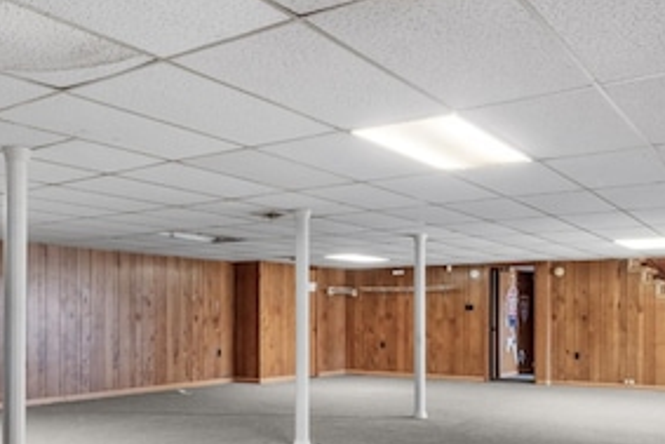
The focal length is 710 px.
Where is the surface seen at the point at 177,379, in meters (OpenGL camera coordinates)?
(-2.65, -2.70, -11.75)

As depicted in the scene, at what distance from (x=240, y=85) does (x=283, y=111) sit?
0.44m

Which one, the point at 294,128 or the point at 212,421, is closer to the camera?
the point at 294,128

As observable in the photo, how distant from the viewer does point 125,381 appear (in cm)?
1083

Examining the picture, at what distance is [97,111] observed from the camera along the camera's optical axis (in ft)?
11.8

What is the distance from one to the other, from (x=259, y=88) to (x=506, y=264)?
37.0 feet

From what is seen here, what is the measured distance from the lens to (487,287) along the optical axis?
13931 millimetres

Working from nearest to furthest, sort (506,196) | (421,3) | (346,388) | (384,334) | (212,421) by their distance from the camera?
1. (421,3)
2. (506,196)
3. (212,421)
4. (346,388)
5. (384,334)

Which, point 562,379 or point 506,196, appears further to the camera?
point 562,379

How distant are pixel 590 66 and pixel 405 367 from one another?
12.1 m

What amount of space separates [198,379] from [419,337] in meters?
4.80

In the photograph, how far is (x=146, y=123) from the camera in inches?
150

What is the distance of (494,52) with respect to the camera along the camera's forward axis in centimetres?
288

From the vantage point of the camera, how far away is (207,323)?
12.5 metres

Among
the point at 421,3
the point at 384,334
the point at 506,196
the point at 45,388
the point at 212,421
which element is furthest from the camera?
the point at 384,334

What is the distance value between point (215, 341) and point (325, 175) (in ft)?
26.4

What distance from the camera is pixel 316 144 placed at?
4.32m

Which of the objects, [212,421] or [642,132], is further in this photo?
[212,421]

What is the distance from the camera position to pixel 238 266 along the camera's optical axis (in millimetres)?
13268

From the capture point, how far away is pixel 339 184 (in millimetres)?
5640

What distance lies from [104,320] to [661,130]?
8.64 m

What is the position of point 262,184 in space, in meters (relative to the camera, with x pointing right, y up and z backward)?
(-0.56, 0.27, -5.61)

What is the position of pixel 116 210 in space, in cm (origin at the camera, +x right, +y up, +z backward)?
(-210, 9, -684)
